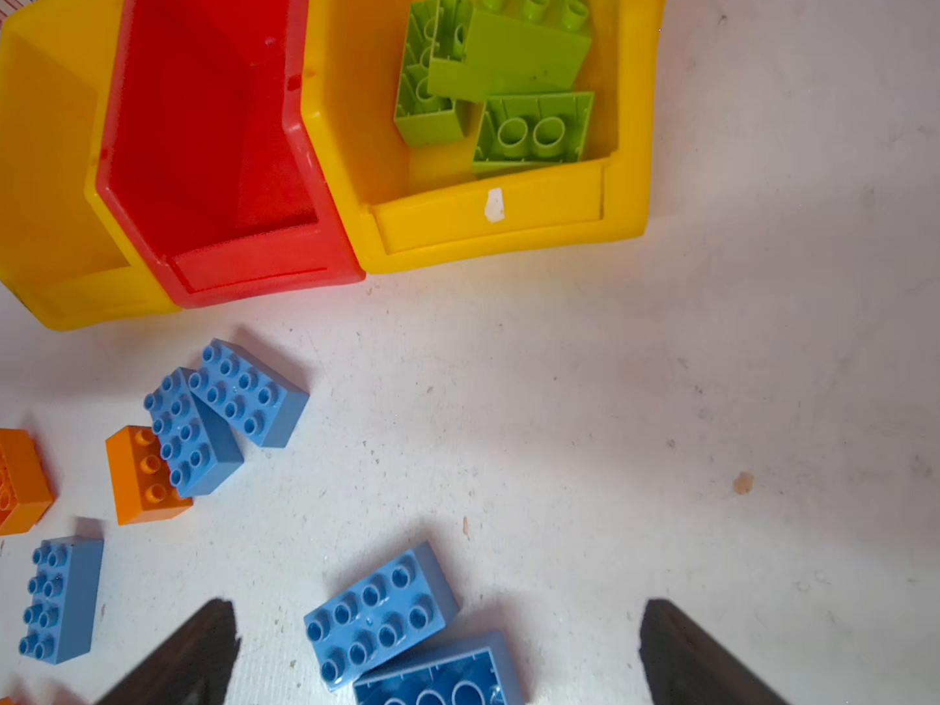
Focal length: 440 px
Question: If a spotlight crossed the photo starting at the left edge, would it light the red bin located at <211, 187> before or after lighting the centre?
Answer: Before.

Question: Looking from the bottom of the picture upward, is the pronged orange lego located at <146, 499> seen later than the green brick located at <532, 130>?
Answer: No.

Question: Which way should the pronged orange lego located at <146, 499> be pushed to move it toward the middle of the photo, right or left?
Answer: Right.

Question: To push the green brick located at <532, 130> toward the pronged orange lego located at <146, 499>, should I put my hand on the right or left side of the green brick located at <532, 130>, as seen from the camera?
Answer: Right.

